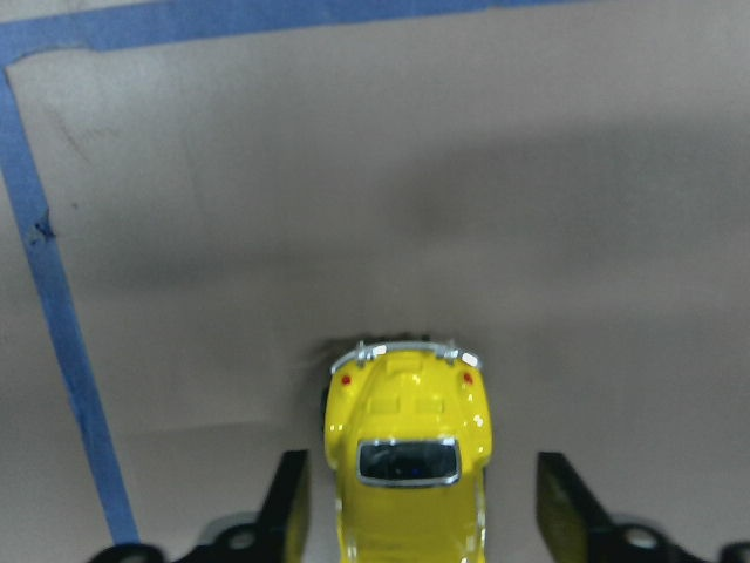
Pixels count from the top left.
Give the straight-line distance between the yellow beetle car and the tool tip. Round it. Approximately 3cm
